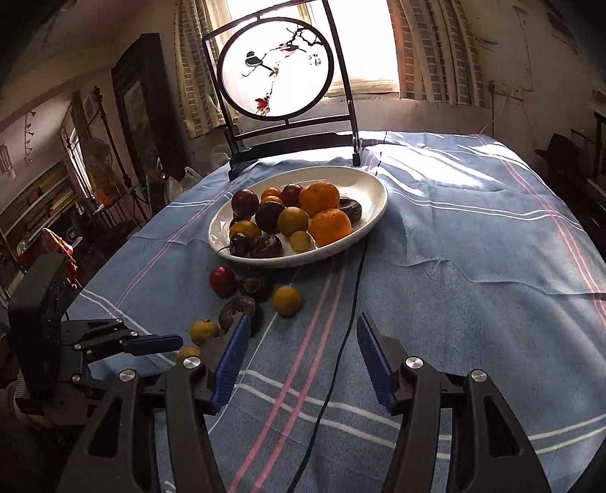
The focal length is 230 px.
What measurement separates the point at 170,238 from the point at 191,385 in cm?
41.4

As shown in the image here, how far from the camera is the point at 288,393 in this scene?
0.150 meters

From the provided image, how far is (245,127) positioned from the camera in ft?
4.218

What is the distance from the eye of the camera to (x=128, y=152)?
1446 mm

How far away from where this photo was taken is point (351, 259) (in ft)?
0.814

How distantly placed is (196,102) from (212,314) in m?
1.352

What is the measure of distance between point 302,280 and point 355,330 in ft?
0.288

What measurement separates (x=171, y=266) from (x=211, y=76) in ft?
1.746

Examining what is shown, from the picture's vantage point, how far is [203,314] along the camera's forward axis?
0.769 feet

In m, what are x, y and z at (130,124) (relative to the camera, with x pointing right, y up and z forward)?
(-1.418, 1.085, 1.263)

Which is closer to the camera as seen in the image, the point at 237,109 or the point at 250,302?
the point at 250,302

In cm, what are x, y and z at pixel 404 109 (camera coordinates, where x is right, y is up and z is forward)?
(50.3, 74.8, 92.0)

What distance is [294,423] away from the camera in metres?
0.130

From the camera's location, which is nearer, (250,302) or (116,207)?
(250,302)

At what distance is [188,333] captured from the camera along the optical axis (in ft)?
0.712

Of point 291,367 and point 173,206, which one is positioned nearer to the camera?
point 291,367

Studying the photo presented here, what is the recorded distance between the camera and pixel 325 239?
24.8 cm

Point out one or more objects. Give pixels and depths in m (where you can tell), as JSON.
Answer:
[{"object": "thin black cable", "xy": [355, 299]}, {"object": "black framed round bird screen", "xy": [277, 72], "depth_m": 0.441}, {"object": "white plate", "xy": [375, 216], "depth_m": 0.241}, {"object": "loose fruit", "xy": [287, 300], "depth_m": 0.203}]
